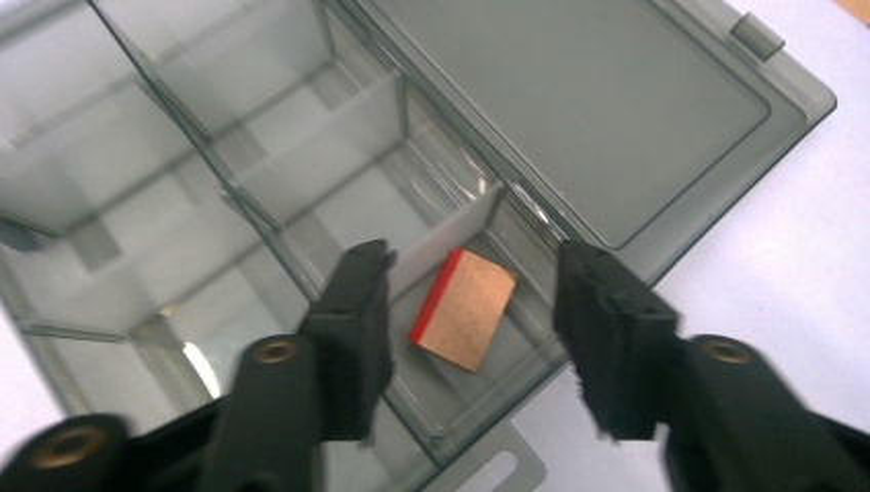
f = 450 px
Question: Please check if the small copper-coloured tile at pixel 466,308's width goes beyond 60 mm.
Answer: No.

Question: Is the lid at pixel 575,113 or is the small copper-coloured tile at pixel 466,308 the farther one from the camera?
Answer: The lid.

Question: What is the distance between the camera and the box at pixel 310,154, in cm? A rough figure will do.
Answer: 14 cm.

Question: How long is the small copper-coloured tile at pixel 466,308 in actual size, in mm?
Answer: 36 mm.

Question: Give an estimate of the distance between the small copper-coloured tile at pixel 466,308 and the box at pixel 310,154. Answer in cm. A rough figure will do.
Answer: 7 cm.

